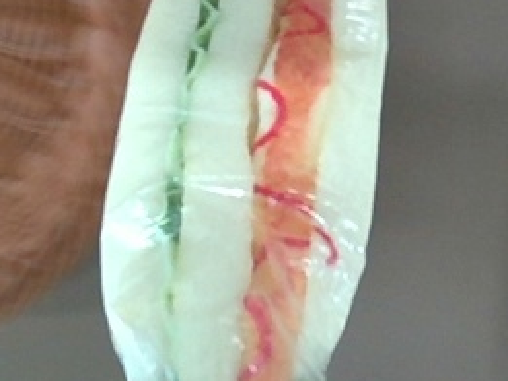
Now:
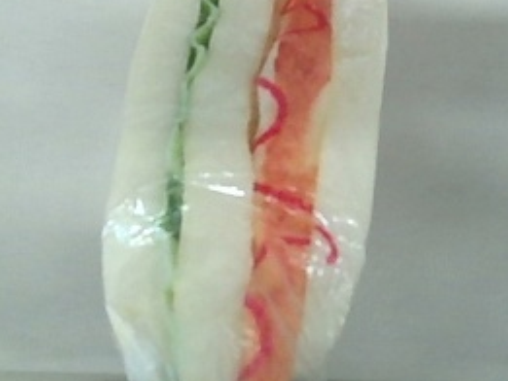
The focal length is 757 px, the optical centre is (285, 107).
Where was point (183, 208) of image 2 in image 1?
moved
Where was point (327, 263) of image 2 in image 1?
moved
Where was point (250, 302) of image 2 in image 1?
moved
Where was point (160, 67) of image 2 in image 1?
moved
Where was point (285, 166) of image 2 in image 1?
moved
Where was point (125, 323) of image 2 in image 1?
moved
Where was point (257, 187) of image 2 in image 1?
moved
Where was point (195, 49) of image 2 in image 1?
moved
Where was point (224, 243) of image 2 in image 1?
moved
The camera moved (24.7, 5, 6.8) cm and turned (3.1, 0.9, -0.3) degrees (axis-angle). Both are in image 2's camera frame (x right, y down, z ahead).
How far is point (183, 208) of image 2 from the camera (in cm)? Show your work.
Same point in image 1: it moved, so can't triangulate
Depth ≈ 12.1 cm
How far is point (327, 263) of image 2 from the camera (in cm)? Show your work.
Same point in image 1: it moved, so can't triangulate
Depth ≈ 11.8 cm
